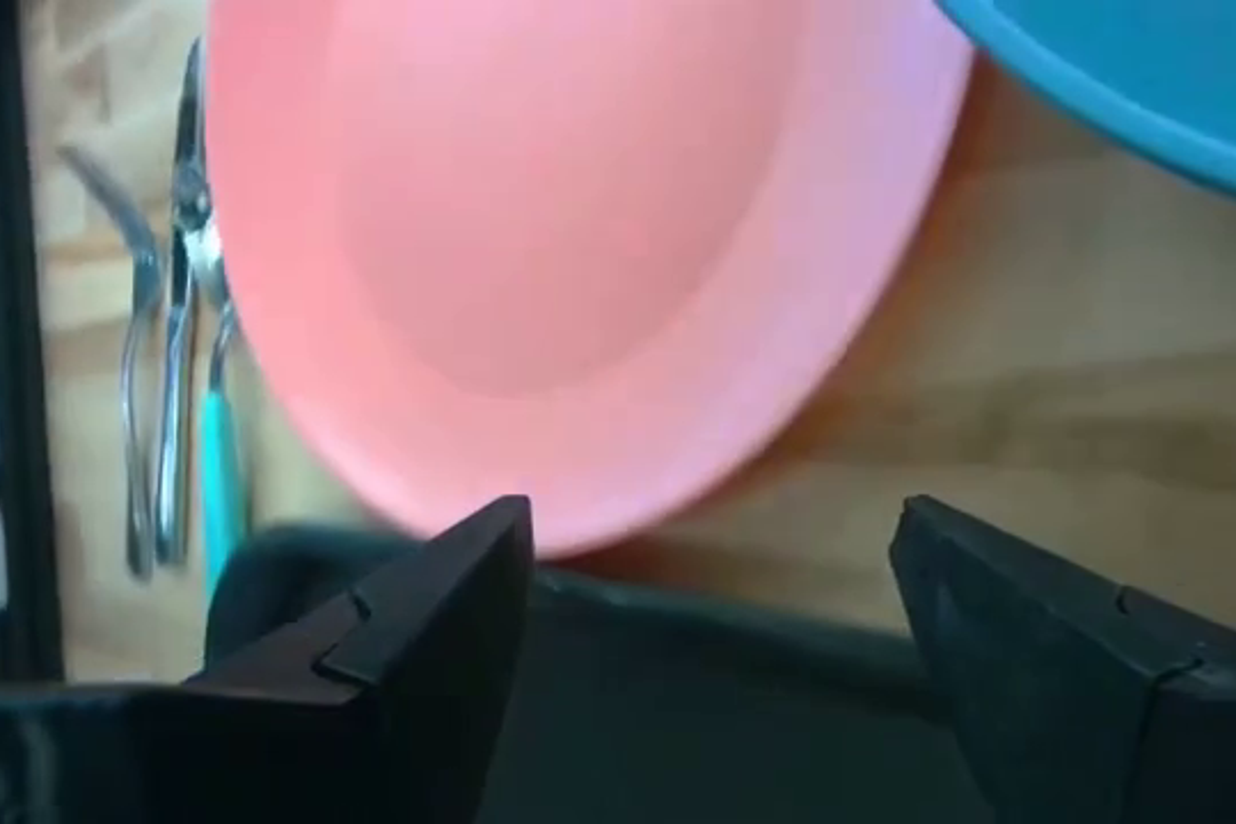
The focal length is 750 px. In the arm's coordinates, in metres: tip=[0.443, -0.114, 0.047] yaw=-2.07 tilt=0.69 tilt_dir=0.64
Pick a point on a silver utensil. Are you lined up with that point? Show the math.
Silver utensil: pixel (106, 193)
Going straight down, the gripper lands at: (869, 485)
Error right in the image: about -0.363 m
Error up in the image: about 0.097 m
Image right, in the arm's axes = (cos(yaw), sin(yaw)) = (cos(-2.07), sin(-2.07)) = (-0.479, -0.878)
Image up, in the arm's axes = (-sin(yaw), cos(yaw)) = (0.878, -0.479)
Move = error right * image right + error up * image up = -0.363 * (-0.479, -0.878) + 0.097 * (0.878, -0.479) = (0.259, 0.272) m
New position = tip + move = (0.443, -0.114) + (0.259, 0.272) = (0.702, 0.158) m
Distance to move = sqrt(0.259^2 + 0.272^2) = 0.376 m
Lined up (within 0.02 m)? 0.376 >= 0.02, so no
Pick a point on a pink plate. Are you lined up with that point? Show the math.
Pink plate: pixel (568, 202)
Going straight down, the gripper lands at: (869, 485)
Error right in the image: about -0.081 m
Error up in the image: about 0.064 m
Image right, in the arm's axes = (cos(yaw), sin(yaw)) = (cos(-2.07), sin(-2.07)) = (-0.479, -0.878)
Image up, in the arm's axes = (-sin(yaw), cos(yaw)) = (0.878, -0.479)
Move = error right * image right + error up * image up = -0.081 * (-0.479, -0.878) + 0.064 * (0.878, -0.479) = (0.095, 0.040) m
New position = tip + move = (0.443, -0.114) + (0.095, 0.040) = (0.538, -0.074) m
Distance to move = sqrt(0.095^2 + 0.040^2) = 0.103 m
Lined up (within 0.02 m)? 0.103 >= 0.02, so no
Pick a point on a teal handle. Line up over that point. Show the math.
Teal handle: pixel (223, 495)
Going straight down, the gripper lands at: (869, 485)
Error right in the image: about -0.245 m
Error up in the image: about -0.030 m
Image right, in the arm's axes = (cos(yaw), sin(yaw)) = (cos(-2.07), sin(-2.07)) = (-0.479, -0.878)
Image up, in the arm's axes = (-sin(yaw), cos(yaw)) = (0.878, -0.479)
Move = error right * image right + error up * image up = -0.245 * (-0.479, -0.878) + (-0.030) * (0.878, -0.479) = (0.091, 0.229) m
New position = tip + move = (0.443, -0.114) + (0.091, 0.229) = (0.534, 0.115) m
Distance to move = sqrt(0.091^2 + 0.229^2) = 0.246 m
Already lined up (within 0.02 m)? 0.246 >= 0.02, so no
